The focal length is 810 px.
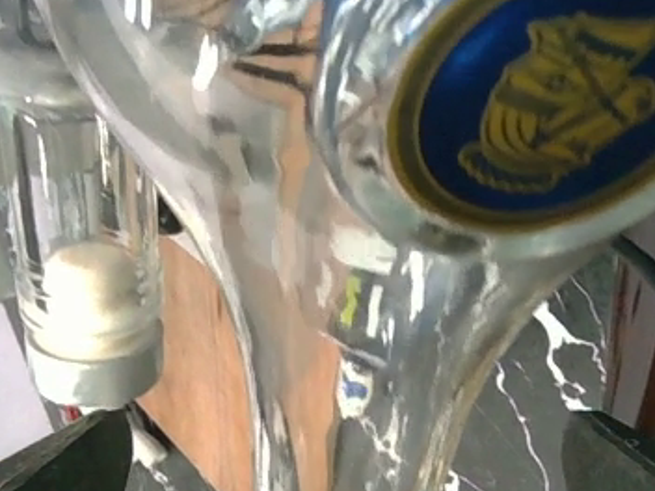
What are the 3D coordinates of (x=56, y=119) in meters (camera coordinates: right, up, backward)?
(-0.056, 0.026, -0.172)

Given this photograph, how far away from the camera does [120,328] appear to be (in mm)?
188

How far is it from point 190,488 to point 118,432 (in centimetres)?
48.5

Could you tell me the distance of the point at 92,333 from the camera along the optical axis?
0.187 m

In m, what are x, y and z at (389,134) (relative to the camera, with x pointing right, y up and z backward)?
(0.005, 0.008, -0.063)

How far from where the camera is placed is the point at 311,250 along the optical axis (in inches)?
3.22

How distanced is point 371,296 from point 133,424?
589 mm

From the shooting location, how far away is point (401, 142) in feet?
0.208

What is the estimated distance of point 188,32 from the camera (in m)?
0.068

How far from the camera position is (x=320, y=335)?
0.095 metres

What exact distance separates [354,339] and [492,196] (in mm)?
32

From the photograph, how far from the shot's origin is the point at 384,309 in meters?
0.088

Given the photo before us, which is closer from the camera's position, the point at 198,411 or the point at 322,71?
the point at 322,71

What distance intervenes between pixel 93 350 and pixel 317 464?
0.089 metres

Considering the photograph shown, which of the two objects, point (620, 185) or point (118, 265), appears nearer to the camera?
point (620, 185)

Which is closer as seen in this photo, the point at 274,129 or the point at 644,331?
the point at 274,129

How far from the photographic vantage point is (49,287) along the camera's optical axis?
188mm

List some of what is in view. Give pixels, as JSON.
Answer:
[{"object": "clear bottle", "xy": [365, 240]}]
